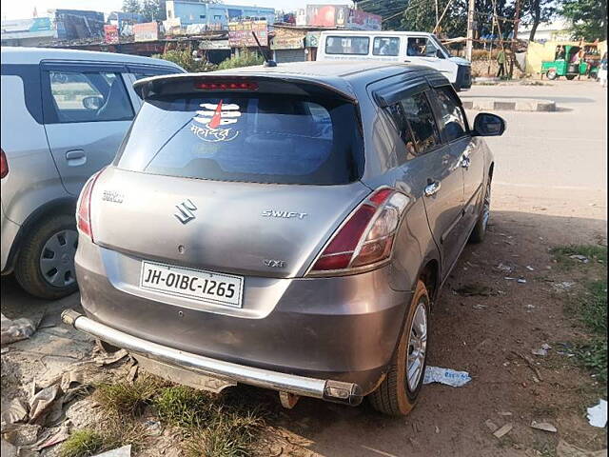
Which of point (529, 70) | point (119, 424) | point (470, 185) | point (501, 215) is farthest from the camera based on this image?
point (529, 70)

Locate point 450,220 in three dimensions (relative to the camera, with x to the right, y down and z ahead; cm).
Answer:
(93, -5, 322)

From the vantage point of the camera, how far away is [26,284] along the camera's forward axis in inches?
142

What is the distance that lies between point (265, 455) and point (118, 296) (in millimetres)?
1002

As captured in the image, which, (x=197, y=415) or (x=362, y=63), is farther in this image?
(x=362, y=63)

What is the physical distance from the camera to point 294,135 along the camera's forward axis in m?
2.32

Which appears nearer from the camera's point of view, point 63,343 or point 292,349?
point 292,349

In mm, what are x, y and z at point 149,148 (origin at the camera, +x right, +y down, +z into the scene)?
(-774, -403, 2533)

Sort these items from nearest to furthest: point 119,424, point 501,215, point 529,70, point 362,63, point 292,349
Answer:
point 292,349 < point 119,424 < point 362,63 < point 501,215 < point 529,70

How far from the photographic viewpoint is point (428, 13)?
688cm

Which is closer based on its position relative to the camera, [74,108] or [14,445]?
[14,445]

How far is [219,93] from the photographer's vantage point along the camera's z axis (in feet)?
8.01

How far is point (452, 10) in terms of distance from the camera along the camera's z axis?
6738mm

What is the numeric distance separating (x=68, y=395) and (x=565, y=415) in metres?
2.63

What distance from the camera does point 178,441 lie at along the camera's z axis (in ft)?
8.02

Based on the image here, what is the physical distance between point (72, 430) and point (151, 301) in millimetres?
887

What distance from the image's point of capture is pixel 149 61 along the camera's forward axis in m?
5.03

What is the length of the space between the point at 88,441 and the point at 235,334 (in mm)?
976

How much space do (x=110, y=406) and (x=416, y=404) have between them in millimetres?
1608

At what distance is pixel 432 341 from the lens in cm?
332

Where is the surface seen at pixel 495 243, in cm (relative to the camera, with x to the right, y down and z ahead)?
(193, 15, 512)

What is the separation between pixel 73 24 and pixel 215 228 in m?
2.38

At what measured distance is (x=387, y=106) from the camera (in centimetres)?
261
